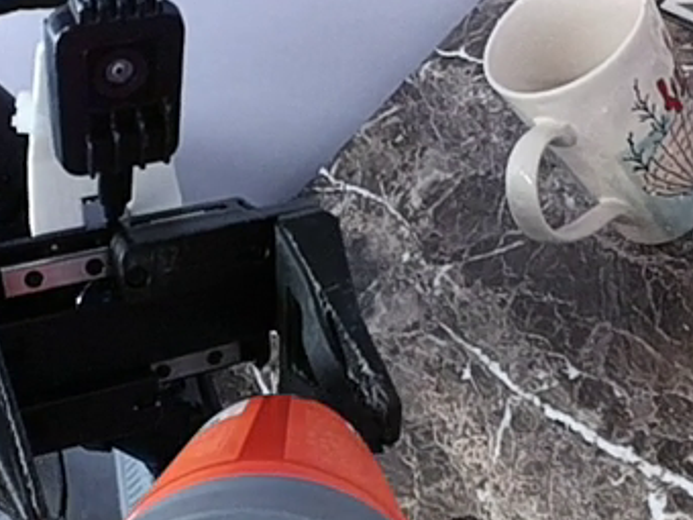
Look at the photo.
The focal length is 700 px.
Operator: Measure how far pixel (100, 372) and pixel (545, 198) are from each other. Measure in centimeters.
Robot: 32.9 cm
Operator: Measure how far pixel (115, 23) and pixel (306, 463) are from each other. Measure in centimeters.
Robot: 11.9 cm
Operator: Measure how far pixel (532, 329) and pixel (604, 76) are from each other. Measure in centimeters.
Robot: 17.1 cm
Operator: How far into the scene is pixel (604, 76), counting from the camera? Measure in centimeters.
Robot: 28.2 cm
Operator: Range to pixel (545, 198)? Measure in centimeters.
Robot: 45.6 cm
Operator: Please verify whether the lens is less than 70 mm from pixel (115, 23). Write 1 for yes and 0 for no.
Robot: 0
